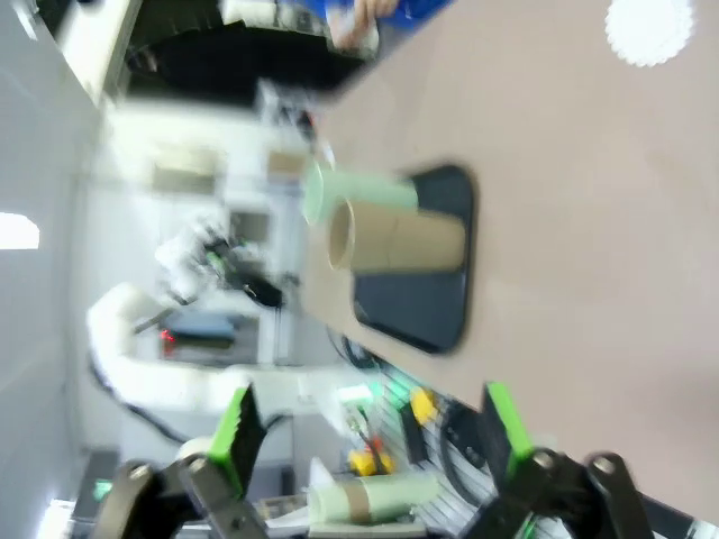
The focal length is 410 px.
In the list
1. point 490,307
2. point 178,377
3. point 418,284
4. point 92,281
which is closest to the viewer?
point 490,307

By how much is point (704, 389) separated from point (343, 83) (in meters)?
2.505

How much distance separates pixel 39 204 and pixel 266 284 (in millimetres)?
2357

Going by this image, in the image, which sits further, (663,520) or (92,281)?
(92,281)

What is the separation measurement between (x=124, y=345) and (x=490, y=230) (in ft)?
2.817

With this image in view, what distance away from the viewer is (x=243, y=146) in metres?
4.048

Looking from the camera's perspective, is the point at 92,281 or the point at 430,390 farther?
the point at 92,281

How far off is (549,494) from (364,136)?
0.818m

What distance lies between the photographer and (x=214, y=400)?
2.921ft

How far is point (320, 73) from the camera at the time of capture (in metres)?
2.227

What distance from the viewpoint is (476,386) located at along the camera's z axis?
18.28 inches

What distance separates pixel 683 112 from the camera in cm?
23.1

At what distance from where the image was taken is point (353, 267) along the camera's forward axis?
44.5 cm

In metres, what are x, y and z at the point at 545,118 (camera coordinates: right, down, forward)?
(0.193, -0.174, 0.377)

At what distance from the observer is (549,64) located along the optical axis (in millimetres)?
364

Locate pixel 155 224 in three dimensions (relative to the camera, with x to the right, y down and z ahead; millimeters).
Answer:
(-2115, -608, 3789)

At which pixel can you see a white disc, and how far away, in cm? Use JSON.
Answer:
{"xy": [648, 30], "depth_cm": 24.5}

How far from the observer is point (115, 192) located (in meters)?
3.587
